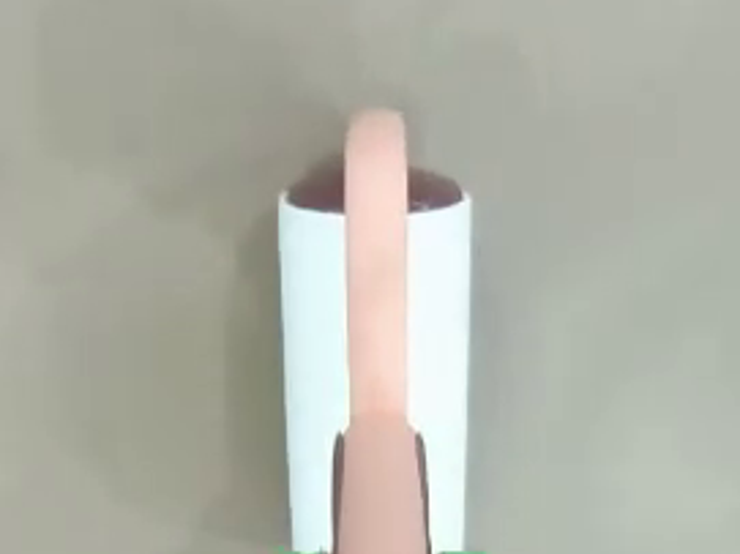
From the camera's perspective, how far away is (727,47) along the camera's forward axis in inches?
11.28

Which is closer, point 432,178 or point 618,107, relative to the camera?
point 432,178

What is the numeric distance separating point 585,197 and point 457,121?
4.8 cm

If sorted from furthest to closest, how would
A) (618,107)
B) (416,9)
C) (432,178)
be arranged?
1. (618,107)
2. (416,9)
3. (432,178)

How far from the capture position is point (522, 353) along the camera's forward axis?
288 millimetres

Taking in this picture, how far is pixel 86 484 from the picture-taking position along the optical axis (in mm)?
249

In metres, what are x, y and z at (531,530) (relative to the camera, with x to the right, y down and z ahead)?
(0.052, 0.081, 0.309)

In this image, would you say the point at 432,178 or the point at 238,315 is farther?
the point at 238,315

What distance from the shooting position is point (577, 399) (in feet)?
0.987

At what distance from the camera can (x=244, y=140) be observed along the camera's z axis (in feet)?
0.789

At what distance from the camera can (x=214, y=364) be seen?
25.3cm

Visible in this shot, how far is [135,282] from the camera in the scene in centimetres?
24.0

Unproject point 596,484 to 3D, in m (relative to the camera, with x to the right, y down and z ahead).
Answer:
(0.074, 0.067, 0.313)

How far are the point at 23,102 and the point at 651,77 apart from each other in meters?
0.174

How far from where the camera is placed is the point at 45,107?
0.723ft

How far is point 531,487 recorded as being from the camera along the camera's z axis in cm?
30.3

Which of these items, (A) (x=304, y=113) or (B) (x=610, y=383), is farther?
(B) (x=610, y=383)

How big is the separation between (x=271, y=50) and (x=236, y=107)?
0.054 ft

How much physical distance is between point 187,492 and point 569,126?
0.479 ft

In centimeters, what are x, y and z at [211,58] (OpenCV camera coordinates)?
(-3.8, -5.3, 23.2)

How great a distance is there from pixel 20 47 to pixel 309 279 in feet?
0.285

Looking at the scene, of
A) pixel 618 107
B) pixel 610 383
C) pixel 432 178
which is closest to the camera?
pixel 432 178

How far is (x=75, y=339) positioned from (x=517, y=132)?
0.129 metres
